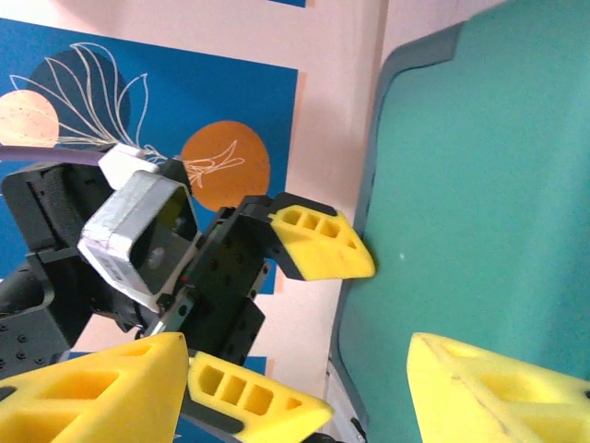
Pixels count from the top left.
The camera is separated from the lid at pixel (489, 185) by 12 cm.
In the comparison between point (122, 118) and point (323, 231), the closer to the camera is point (323, 231).
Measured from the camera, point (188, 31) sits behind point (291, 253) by 38 cm.
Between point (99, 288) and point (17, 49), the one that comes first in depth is point (99, 288).
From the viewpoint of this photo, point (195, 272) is 20 cm away.
